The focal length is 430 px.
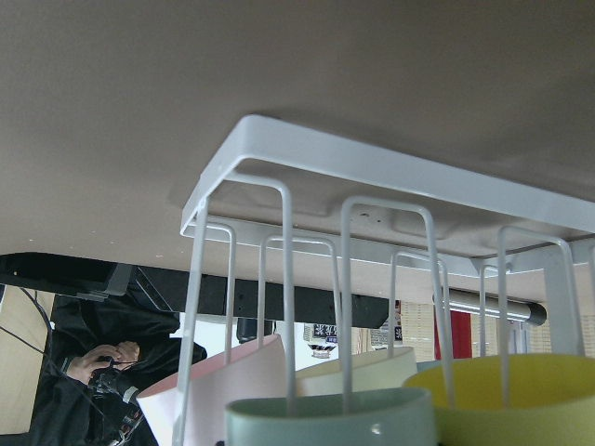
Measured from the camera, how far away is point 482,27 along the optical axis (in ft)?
0.303

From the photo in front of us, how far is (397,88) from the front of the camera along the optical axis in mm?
117

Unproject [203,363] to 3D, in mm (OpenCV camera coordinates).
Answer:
(-54, 79, 247)

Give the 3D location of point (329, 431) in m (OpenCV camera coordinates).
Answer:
(0.009, 0.057, 0.119)

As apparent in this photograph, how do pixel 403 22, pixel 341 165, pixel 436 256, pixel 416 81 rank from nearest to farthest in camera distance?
pixel 403 22, pixel 416 81, pixel 341 165, pixel 436 256

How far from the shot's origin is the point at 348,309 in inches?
6.10

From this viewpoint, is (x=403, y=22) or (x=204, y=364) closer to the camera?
(x=403, y=22)

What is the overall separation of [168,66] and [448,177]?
10.3 cm

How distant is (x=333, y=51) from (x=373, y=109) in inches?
1.13

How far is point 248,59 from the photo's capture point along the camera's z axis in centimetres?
10.9

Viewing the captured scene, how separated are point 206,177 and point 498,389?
15.3 centimetres

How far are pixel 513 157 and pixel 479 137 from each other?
0.022 metres

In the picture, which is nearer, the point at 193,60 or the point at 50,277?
the point at 193,60

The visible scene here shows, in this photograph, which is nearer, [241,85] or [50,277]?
[241,85]

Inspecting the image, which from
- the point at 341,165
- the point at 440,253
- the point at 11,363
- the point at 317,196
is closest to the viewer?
the point at 341,165

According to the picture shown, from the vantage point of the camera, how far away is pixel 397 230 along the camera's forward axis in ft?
0.858

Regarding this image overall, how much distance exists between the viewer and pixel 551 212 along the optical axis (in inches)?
7.01

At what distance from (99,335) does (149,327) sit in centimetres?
14.3

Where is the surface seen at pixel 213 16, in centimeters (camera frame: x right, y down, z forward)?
(-1.8, -4.6, 9.4)

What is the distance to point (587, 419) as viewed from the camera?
0.125m

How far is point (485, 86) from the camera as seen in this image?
4.46 inches

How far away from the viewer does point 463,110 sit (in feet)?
0.410

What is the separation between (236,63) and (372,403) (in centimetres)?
12.6
